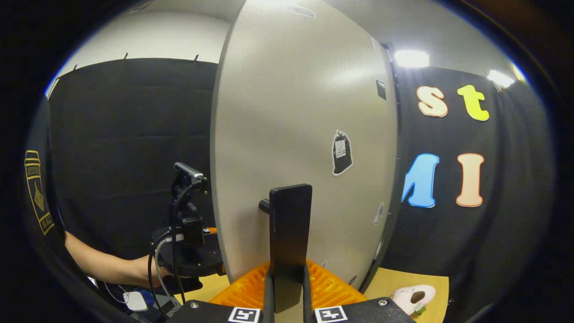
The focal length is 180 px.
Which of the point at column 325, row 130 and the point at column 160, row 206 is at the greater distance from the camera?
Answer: point at column 160, row 206
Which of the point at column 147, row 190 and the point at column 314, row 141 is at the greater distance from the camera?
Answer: point at column 147, row 190
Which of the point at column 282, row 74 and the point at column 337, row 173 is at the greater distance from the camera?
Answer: point at column 337, row 173
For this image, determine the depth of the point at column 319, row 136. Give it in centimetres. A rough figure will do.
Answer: 16
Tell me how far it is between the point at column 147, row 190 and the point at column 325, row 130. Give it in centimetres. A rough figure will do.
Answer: 69
